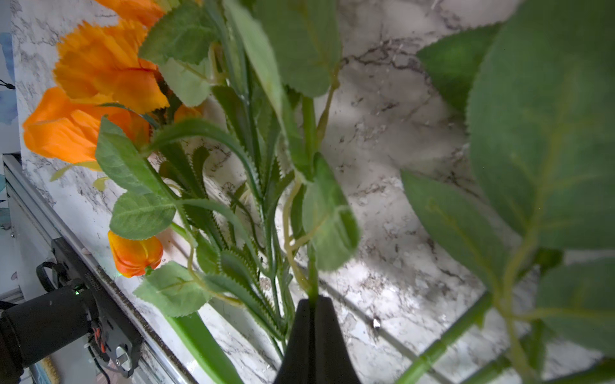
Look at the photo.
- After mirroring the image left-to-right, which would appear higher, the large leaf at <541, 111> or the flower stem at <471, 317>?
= the large leaf
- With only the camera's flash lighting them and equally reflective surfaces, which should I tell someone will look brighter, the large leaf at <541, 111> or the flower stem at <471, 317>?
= the large leaf
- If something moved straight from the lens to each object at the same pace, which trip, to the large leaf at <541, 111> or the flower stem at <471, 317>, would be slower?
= the flower stem
